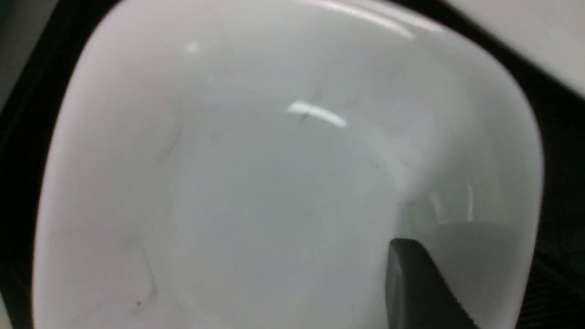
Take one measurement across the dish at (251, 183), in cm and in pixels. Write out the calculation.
Actual size ~ 14.6 cm
Edges: (46, 164), (542, 164)
Size in pixels = 542 - 46 = 496 px
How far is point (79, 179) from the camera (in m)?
0.130
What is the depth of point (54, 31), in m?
0.130
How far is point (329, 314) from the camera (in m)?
0.136
